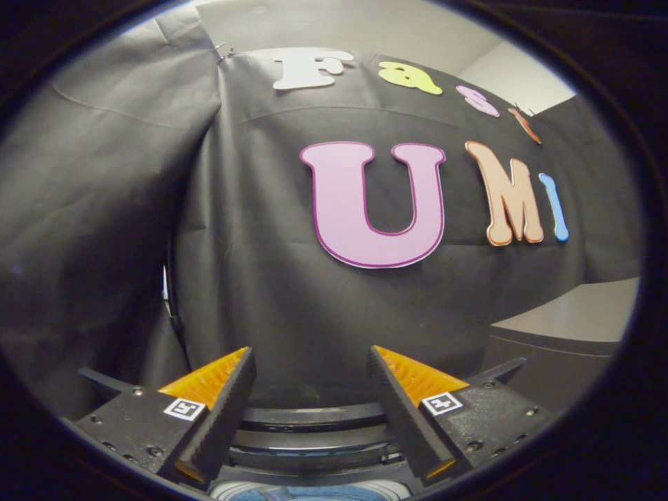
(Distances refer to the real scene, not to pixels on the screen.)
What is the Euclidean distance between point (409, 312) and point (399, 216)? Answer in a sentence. That's roughly 8.3 inches.
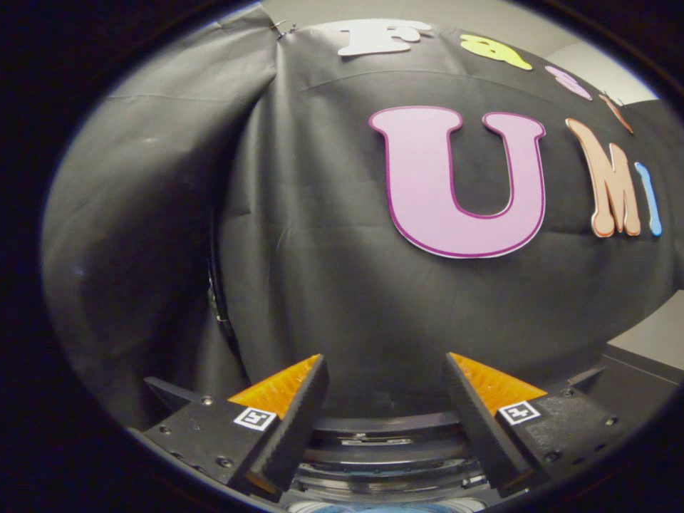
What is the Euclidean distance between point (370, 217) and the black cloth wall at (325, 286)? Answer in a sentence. That's roughly 5.4 inches.
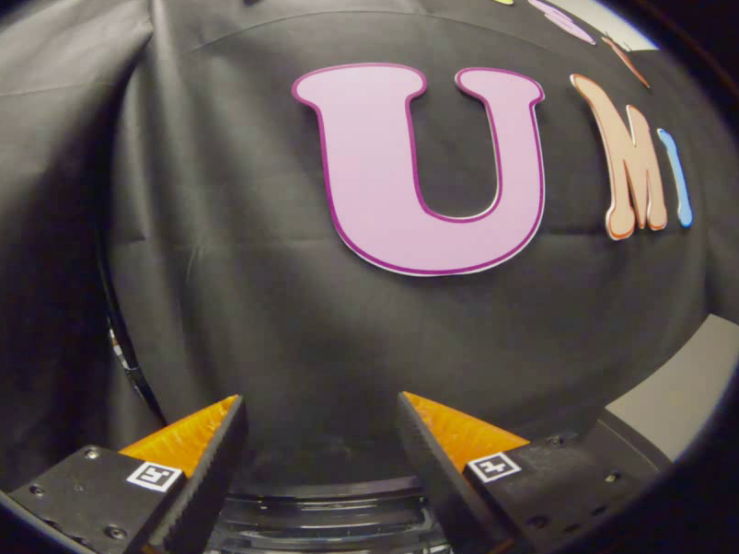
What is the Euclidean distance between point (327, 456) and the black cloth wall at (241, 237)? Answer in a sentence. That's roughly 15.2 inches.
